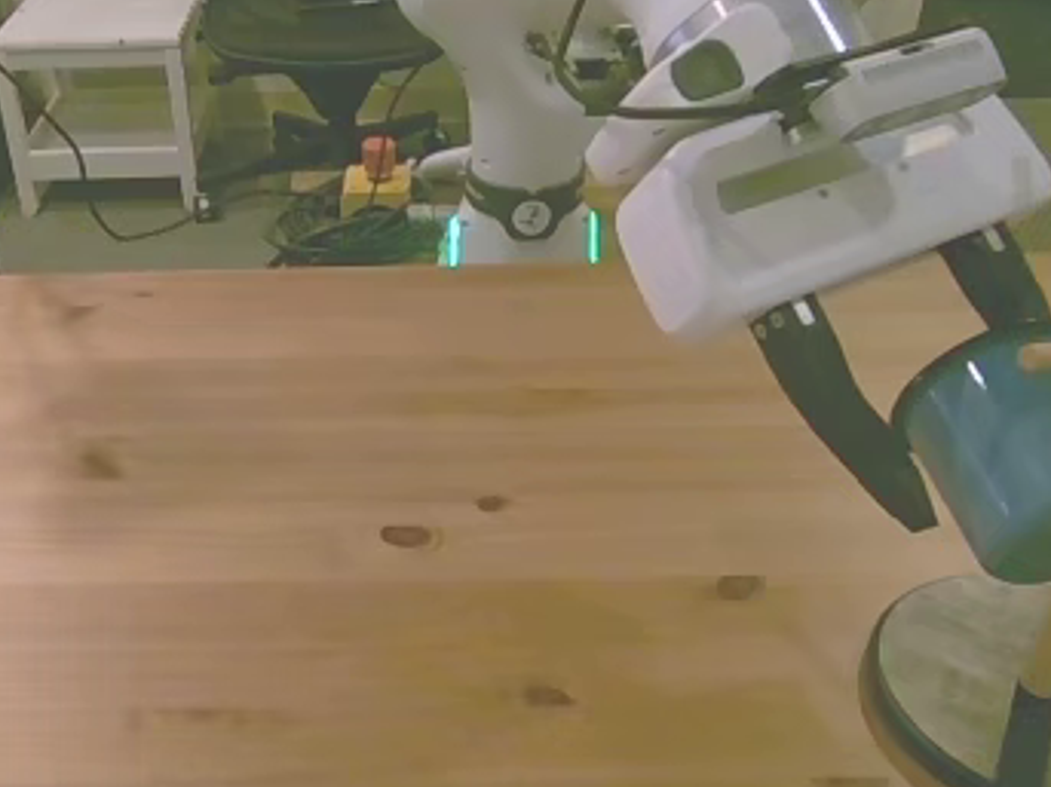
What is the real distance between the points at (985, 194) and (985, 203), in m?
0.004
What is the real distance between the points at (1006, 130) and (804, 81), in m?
0.11
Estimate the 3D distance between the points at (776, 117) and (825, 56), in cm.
3.0
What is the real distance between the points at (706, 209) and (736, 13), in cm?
8.4
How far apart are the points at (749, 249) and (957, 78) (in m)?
0.15
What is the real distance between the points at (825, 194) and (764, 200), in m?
0.03
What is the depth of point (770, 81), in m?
0.48
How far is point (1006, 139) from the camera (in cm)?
52.3
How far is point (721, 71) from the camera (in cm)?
47.9
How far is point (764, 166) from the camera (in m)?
0.49
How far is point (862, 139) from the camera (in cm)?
50.8
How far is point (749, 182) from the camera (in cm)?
48.6
